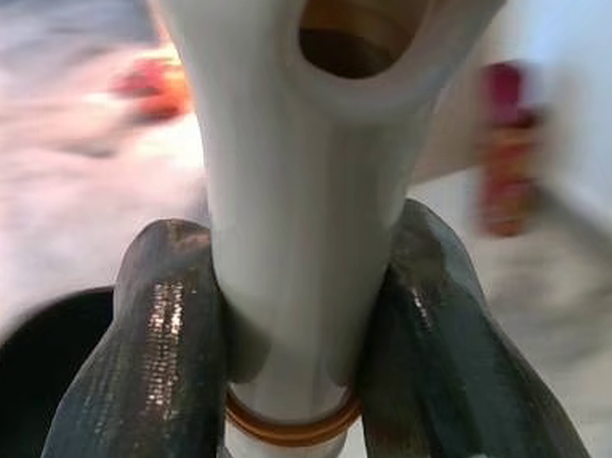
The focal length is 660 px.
Find the distance between the spot at (263, 13) and the camera. Tell me briefly.

Close to 82 mm.

Guess how far the spot at (202, 285) is from the lens. Tell me briefly.

Roughly 74 mm.

farther from camera: the spot at (284, 208) than the spot at (273, 397)? Write 1 for yes and 0 for no.

0

distance from camera to the spot at (201, 316)? Answer in a sentence.

It's about 69 mm away.

Estimate depth: the spot at (306, 369). Tell me briefly.

84 mm or so.

